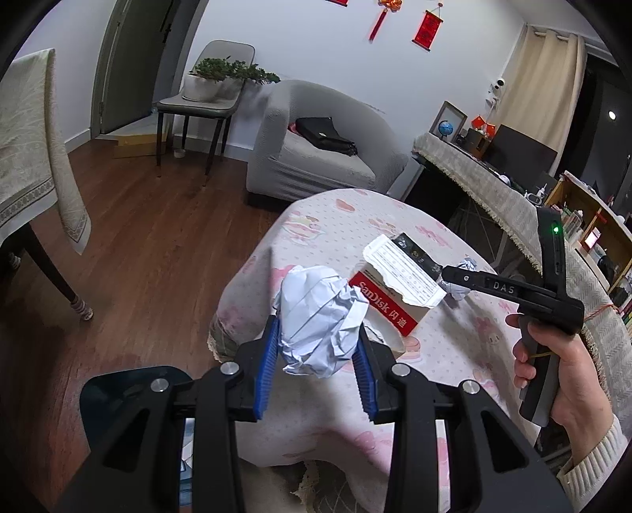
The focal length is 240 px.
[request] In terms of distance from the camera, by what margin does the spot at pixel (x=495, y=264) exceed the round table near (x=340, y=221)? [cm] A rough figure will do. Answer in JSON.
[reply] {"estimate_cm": 78}
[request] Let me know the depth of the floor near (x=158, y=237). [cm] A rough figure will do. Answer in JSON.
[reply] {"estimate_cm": 82}
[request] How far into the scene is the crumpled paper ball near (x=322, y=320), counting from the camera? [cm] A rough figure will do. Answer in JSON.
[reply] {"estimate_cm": 10}
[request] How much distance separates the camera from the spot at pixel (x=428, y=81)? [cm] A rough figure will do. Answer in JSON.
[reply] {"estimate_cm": 119}
